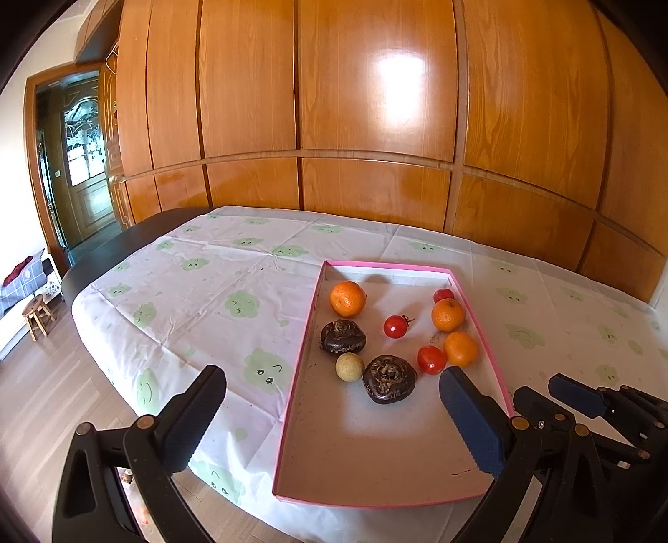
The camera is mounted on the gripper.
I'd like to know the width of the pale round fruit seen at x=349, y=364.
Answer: Roughly 2.5 cm.
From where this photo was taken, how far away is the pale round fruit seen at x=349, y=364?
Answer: Roughly 22.0 cm.
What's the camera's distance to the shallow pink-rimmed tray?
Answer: Roughly 17.3 cm.
